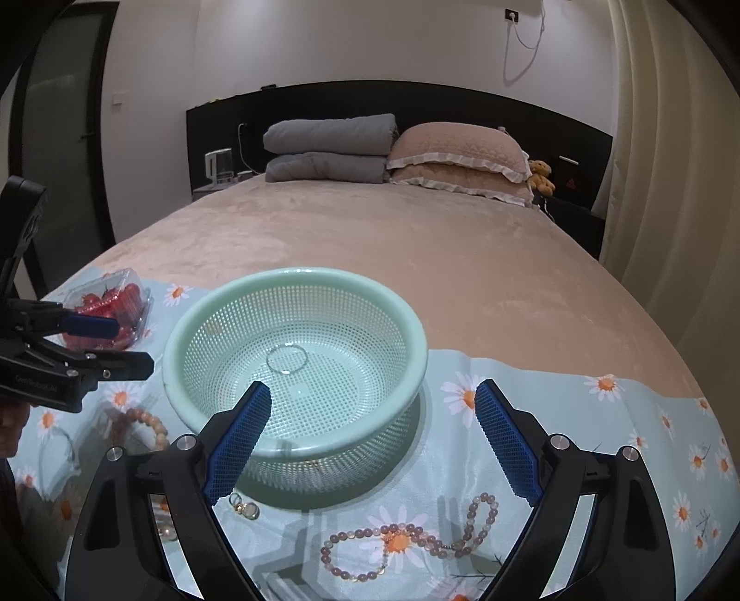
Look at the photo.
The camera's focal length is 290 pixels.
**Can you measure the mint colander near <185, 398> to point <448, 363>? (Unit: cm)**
23.9 centimetres

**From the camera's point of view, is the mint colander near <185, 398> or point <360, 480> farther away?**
point <360, 480>

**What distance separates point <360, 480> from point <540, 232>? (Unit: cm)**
86.5 centimetres

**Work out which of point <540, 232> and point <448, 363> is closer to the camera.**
point <448, 363>

